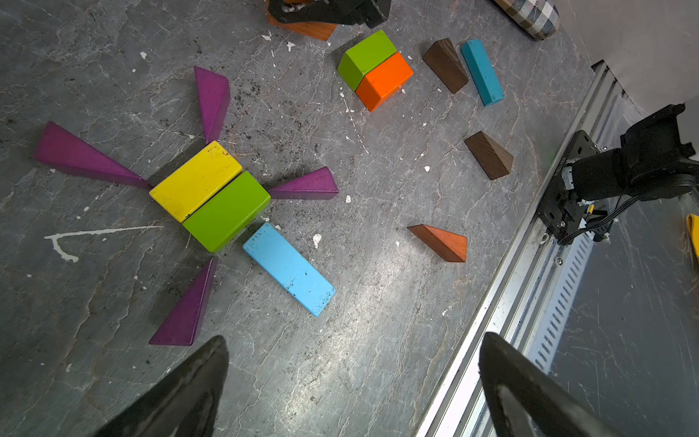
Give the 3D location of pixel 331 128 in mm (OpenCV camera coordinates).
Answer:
(-19, -92, 271)

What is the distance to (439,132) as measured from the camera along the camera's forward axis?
32.3cm

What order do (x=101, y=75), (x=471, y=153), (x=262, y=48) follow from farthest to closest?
(x=471, y=153), (x=262, y=48), (x=101, y=75)

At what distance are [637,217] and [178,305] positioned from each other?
70.4cm

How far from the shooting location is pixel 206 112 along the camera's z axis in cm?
20.3

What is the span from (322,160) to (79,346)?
226 mm

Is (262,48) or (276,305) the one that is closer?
(276,305)

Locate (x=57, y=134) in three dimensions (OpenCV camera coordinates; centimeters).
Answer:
(-19.3, -5.2, 16.9)

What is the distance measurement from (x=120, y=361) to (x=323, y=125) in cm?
24.6

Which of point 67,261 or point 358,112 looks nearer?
point 67,261

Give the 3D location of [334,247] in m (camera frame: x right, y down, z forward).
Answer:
(-0.014, 0.027, 0.254)

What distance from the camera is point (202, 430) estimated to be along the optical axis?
84 mm

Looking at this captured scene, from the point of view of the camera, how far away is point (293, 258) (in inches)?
8.84

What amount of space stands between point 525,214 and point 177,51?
0.45 metres

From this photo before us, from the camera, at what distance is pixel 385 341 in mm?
259

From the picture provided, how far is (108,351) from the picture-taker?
187 mm

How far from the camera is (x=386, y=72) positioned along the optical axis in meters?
0.27

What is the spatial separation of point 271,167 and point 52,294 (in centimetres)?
17.3

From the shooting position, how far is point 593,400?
1.131 feet

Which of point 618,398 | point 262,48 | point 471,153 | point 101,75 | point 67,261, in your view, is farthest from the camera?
point 618,398

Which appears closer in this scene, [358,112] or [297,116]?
[297,116]

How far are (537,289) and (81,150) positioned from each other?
48.3 centimetres

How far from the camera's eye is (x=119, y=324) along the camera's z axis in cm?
19.1
